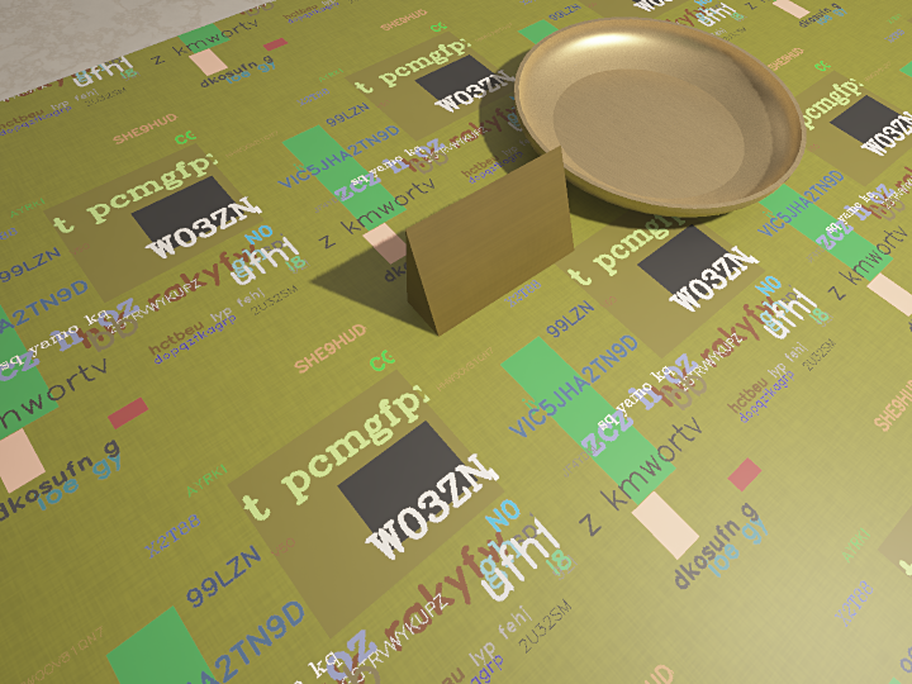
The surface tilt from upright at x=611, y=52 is 65 degrees.
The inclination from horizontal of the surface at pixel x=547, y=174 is 64 degrees.
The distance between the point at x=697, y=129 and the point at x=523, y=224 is 25 cm.
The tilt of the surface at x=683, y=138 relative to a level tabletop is 0 degrees.
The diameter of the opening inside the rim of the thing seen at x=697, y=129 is 26 cm.
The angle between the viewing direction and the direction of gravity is 32 degrees.
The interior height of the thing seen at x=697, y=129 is 3 cm.
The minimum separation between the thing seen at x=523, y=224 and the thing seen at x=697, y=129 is 3 cm.
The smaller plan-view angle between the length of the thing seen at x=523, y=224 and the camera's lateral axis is 38 degrees.
